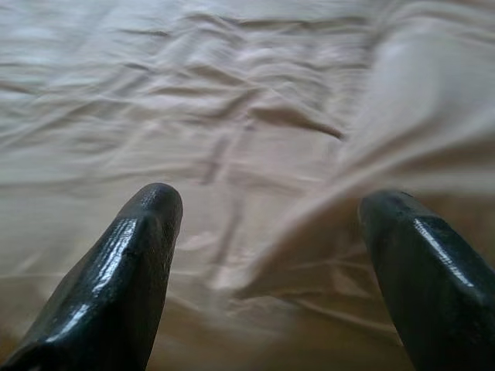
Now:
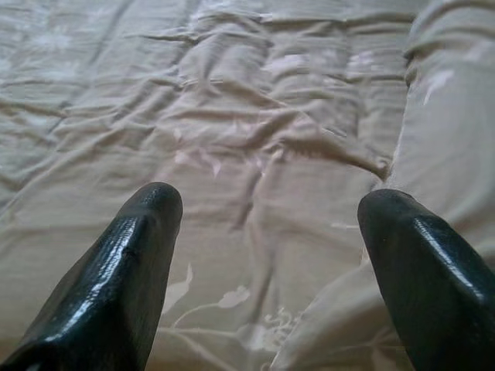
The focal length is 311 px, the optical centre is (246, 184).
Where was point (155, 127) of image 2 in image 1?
[129, 102]
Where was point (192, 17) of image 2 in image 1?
[171, 18]
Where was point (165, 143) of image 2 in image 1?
[139, 114]
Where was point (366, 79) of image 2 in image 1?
[333, 68]
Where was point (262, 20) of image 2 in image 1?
[238, 22]
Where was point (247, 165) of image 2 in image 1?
[217, 131]
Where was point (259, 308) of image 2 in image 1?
[224, 250]
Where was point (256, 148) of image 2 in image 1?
[226, 118]
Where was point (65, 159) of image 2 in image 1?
[36, 127]
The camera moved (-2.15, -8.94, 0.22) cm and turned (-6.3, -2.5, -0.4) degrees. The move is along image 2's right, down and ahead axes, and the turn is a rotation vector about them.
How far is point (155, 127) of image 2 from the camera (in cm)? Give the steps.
In image 1: (129, 102)
Lens distortion: small
With the camera's turn undone = (129, 102) rotated by (6.3, 2.5, 0.4) degrees = (141, 65)
Disparity in y = 65 - 127 = -62 px
Pixels from centre = 65 - 184 = -119 px
Depth = (focal length * move down - pixels from centre * move ahead) / disparity = (311 * (-8.94) - (-119) * 0.22) / (-62) = (-2780.34 - (-26.18)) / (-62) = -2754.16 / (-62) = 44.4 cm
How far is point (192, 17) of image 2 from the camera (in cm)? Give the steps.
In image 1: (171, 18)
Lens distortion: small
With the camera's turn undone = (171, 18) rotated by (6.3, 2.5, 0.4) degrees = (182, -27)
Disparity in y = -27 - 17 = -44 px
Pixels from centre = -27 - 184 = -211 px
Depth = (focal length * move down - pixels from centre * move ahead) / disparity = (311 * (-8.94) - (-211) * 0.22) / (-44) = (-2780.34 - (-46.42)) / (-44) = -2733.92 / (-44) = 62.1 cm
